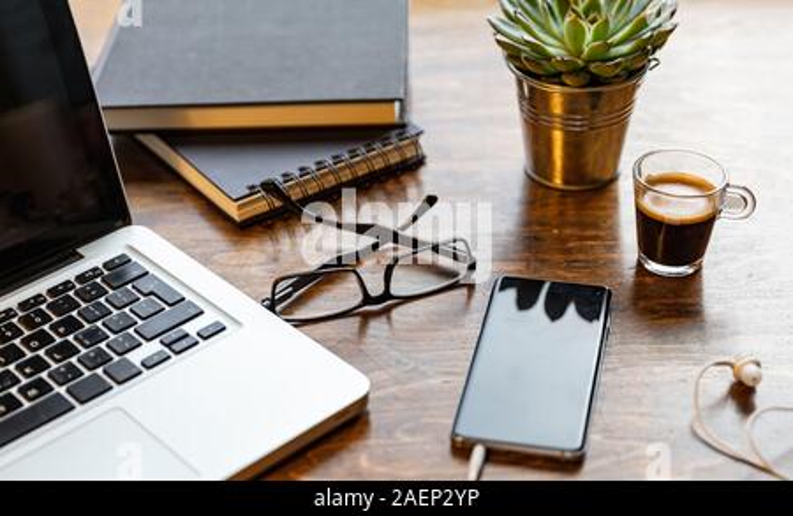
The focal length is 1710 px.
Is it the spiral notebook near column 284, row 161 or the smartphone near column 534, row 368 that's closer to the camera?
the smartphone
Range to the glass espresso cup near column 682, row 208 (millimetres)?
around 1054 mm
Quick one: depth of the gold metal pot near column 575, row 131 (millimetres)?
around 1110 mm
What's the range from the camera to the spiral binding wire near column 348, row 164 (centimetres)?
around 114.8 cm
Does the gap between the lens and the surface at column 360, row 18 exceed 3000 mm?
no
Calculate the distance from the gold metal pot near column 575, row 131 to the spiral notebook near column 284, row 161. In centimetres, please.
around 19.6 cm
